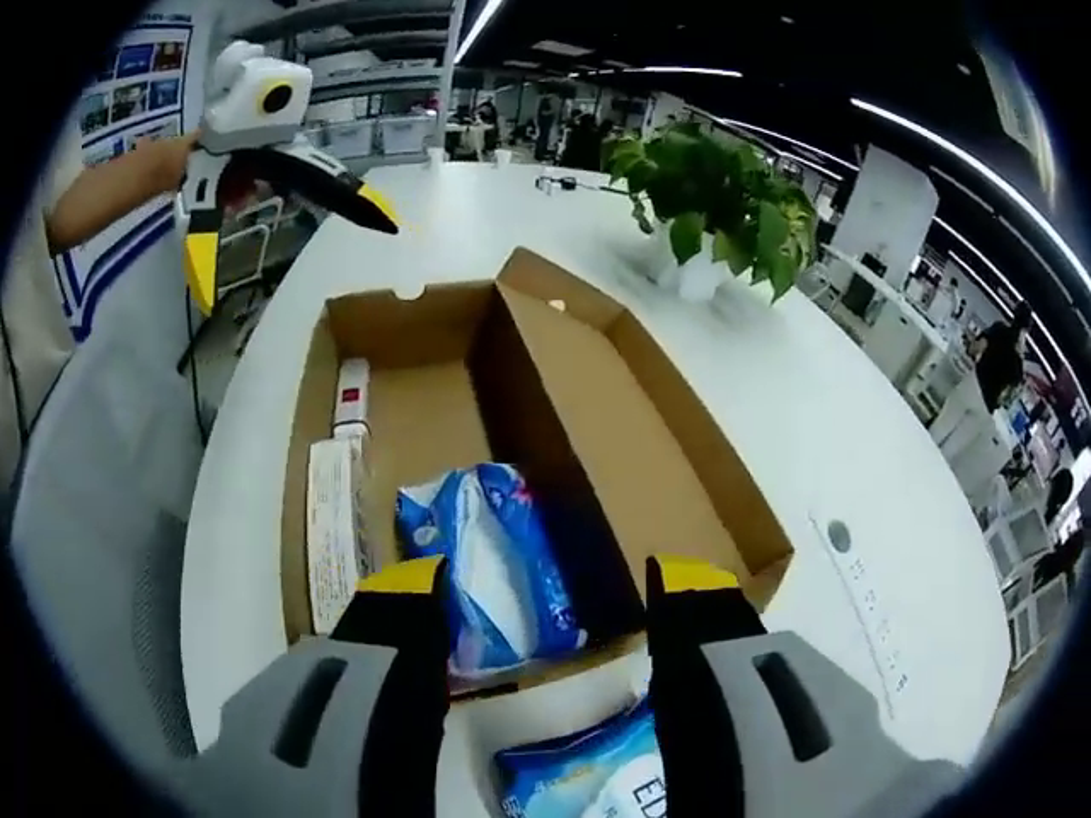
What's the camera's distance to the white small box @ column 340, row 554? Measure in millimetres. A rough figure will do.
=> 146mm
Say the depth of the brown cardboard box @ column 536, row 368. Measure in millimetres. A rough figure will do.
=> 228mm
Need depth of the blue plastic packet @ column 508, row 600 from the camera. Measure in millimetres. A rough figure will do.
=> 160mm
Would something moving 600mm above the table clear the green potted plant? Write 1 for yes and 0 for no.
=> 1
